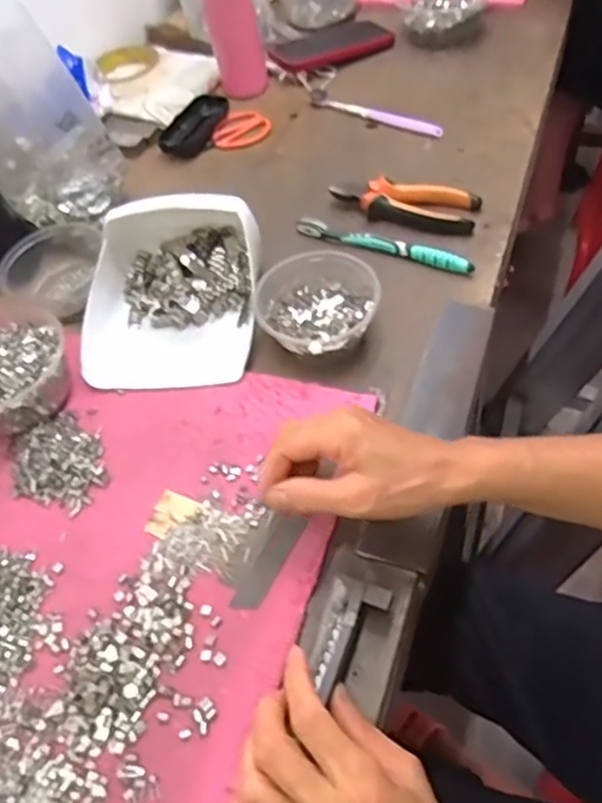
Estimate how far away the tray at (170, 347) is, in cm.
60.8
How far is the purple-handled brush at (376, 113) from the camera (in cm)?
81.9
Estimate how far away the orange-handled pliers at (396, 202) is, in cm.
68.4
